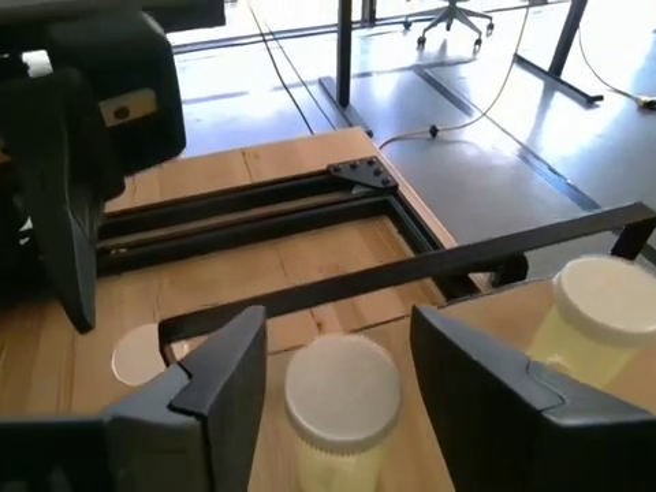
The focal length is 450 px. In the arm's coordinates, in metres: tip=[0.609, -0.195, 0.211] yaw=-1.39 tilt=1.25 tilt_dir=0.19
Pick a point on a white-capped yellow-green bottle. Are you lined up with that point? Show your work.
White-capped yellow-green bottle: at (335, 409)
Spot straight below the gripper: (346, 324)
Offset right in the picture ≈ -0.004 m
Offset up in the picture ≈ -0.022 m
Picture right, in the arm's axes = (cos(yaw), sin(yaw)) = (cos(-1.39), sin(-1.39)) = (0.180, -0.984)
Picture up, in the arm's axes = (-sin(yaw), cos(yaw)) = (0.984, 0.180)
Move = offset right × picture right + offset up × picture up = -0.004 × (0.180, -0.984) + (-0.022) × (0.984, 0.180) = (-0.022, 0.000) m
Target = tip + move = (0.609, -0.195) + (-0.022, 0.000) = (0.587, -0.195) m
Distance to move = √((-0.022)² + 0.000²) = 0.022 m
Lined up (within 0.02 m)? 0.022 ≥ 0.02, so no
